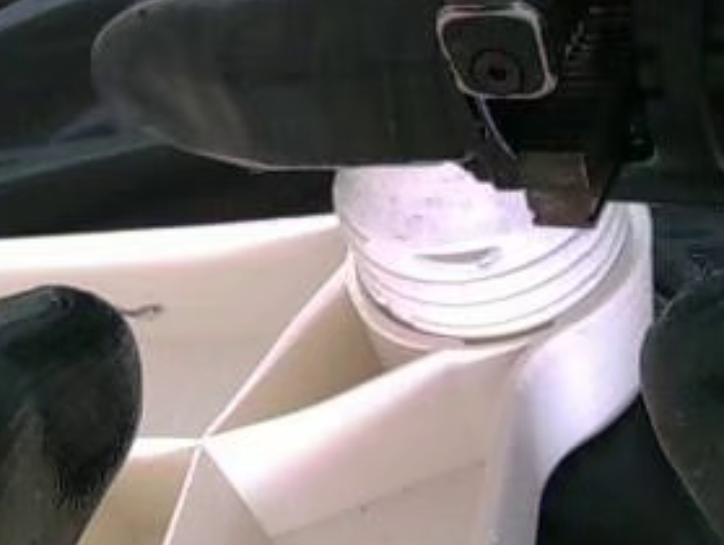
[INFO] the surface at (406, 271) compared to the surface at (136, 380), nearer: the surface at (136, 380)
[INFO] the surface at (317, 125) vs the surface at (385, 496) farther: the surface at (385, 496)
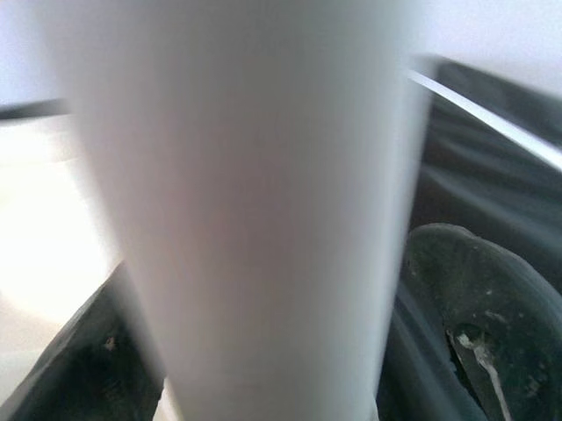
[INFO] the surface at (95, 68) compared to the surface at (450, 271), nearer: the surface at (95, 68)
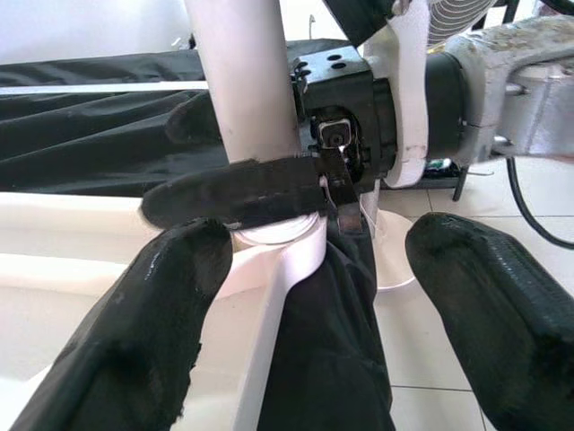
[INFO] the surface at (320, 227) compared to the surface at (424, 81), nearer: the surface at (424, 81)
